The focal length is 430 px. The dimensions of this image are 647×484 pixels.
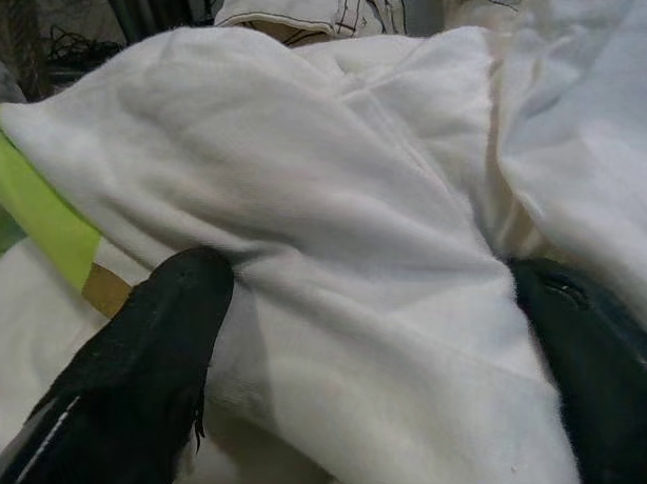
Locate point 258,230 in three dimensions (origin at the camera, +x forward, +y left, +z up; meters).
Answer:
(0.095, 0.014, 0.002)

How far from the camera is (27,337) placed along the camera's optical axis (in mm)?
130

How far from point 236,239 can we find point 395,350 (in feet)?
0.141

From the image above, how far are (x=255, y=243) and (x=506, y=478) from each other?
0.212 feet

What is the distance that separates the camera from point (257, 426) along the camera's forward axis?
0.093m

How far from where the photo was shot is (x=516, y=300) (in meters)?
0.094

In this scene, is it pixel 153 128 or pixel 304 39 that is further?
pixel 304 39

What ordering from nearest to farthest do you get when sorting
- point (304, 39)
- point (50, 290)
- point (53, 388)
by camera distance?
1. point (53, 388)
2. point (50, 290)
3. point (304, 39)

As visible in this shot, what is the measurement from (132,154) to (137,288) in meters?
0.043

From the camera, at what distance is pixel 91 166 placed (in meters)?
0.110

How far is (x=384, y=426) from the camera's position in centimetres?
7.4

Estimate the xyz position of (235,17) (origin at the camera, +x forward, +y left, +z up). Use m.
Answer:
(0.229, 0.047, 0.119)

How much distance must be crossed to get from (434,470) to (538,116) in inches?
3.21

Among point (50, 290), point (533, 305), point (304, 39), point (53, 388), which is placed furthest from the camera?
point (304, 39)

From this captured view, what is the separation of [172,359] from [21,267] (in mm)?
98

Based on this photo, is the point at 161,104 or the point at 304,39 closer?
the point at 161,104

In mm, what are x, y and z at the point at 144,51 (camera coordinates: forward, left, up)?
(119, 49, 53)

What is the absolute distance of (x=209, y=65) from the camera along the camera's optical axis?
0.103m

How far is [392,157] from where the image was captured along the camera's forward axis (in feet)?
0.318

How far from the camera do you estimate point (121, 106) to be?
0.374 feet

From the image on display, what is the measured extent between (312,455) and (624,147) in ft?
0.311

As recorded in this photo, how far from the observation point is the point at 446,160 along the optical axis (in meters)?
0.104

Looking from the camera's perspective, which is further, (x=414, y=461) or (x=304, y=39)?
(x=304, y=39)
